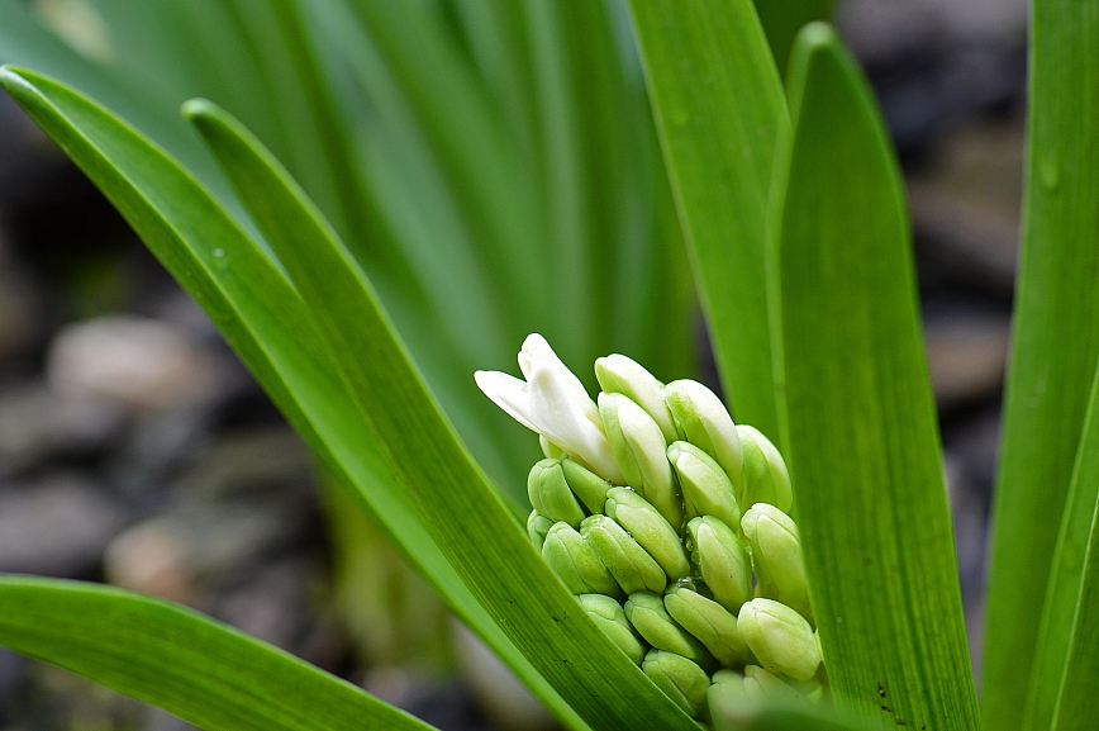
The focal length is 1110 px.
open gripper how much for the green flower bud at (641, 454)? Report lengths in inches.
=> Roughly 0.3 in.
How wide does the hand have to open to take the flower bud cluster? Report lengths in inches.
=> Roughly 1.3 in.
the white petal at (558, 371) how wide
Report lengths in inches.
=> Roughly 0.2 in.
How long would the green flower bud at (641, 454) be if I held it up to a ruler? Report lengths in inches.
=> Roughly 0.8 in.
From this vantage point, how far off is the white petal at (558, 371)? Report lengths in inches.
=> Roughly 6.0 in.
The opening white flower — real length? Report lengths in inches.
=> Roughly 1.0 in.
